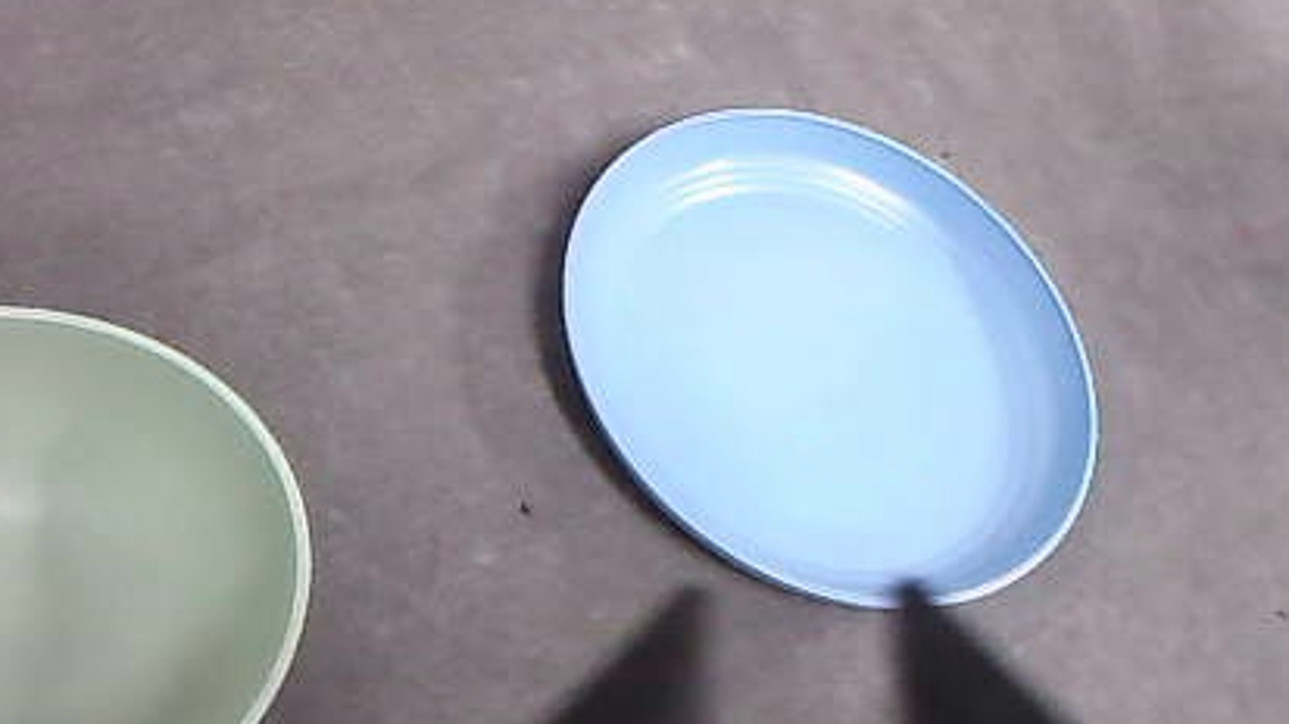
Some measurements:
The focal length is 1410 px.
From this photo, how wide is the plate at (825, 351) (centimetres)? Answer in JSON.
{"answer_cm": 20.0}
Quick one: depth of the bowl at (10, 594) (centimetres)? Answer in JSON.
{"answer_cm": 36.4}
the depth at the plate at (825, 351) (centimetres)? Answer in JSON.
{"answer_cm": 50.5}
